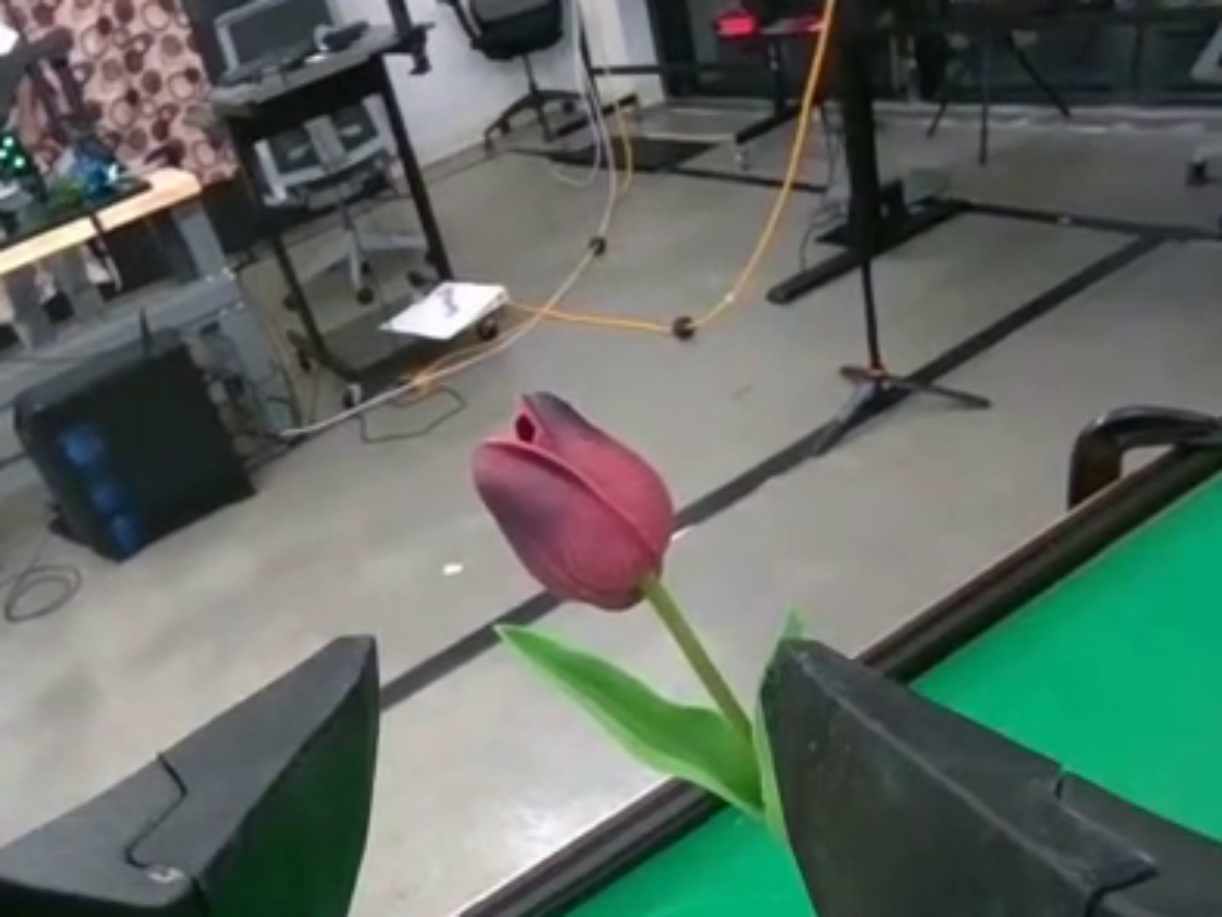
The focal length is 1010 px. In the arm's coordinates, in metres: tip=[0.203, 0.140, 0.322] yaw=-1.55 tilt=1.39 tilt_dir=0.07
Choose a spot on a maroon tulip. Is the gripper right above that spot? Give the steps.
Maroon tulip: pixel (573, 502)
Where the gripper would land: below the picture
Gap right in the picture ≈ 0.004 m
Gap up in the picture ≈ 0.091 m
Picture right, in the arm's axes = (cos(yaw), sin(yaw)) = (cos(-1.55), sin(-1.55)) = (0.021, -1.000)
Picture up, in the arm's axes = (-sin(yaw), cos(yaw)) = (1.000, 0.021)
Move = gap right * picture right + gap up * picture up = 0.004 * (0.021, -1.000) + 0.091 * (1.000, 0.021) = (0.091, -0.002) m
Target = tip + move = (0.203, 0.140) + (0.091, -0.002) = (0.294, 0.138) m
Length of the move = sqrt(0.091^2 + (-0.002)^2) = 0.091 m
Lined up (within 0.02 m)? 0.091 >= 0.02, so no
